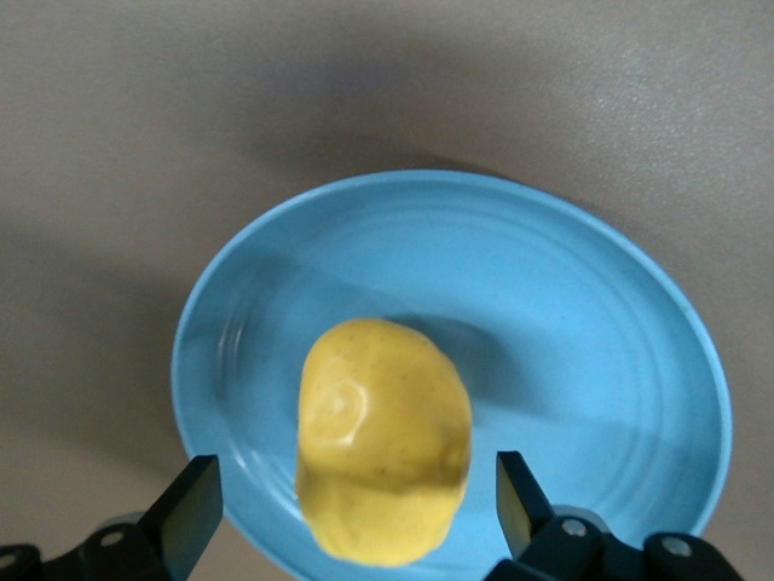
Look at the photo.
> For a straight-on approach to the potato at pixel (385, 438), what lateral and vertical repositioning does the gripper need first? Reply in plain English.
Lining the jaws up with the potato at pixel (385, 438) requires a translation of 0.9 centimeters to the right and 2.2 centimeters up.
> How far is the potato at pixel (385, 438) from where the picture was taken? Reply in plain English.
The estimated depth of the potato at pixel (385, 438) from the camera is 13.3 centimeters.
